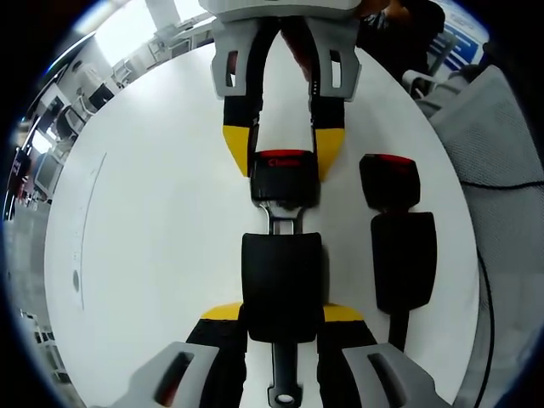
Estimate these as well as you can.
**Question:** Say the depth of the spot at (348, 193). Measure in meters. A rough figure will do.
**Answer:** Approximately 0.15 m.

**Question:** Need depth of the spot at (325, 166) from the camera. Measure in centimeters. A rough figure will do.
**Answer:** Maybe 13 cm.

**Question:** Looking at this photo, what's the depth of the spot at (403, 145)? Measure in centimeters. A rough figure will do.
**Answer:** Roughly 16 cm.

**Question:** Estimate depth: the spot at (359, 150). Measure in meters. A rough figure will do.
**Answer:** That's 0.16 m.

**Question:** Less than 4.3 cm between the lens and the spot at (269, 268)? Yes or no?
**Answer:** No

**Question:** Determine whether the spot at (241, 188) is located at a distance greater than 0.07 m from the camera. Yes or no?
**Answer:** Yes

